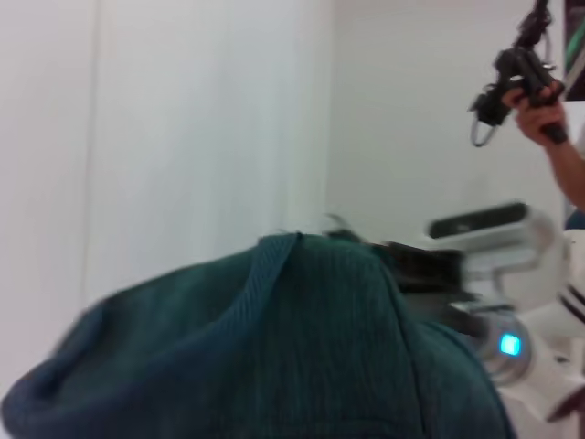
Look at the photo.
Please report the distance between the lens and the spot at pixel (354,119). 157.3 cm
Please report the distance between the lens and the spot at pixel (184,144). 81.6 cm
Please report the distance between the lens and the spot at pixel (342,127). 157.9 cm
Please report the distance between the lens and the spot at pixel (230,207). 97.4 cm
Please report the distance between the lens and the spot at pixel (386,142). 155.3 cm
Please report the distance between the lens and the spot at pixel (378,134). 155.8 cm
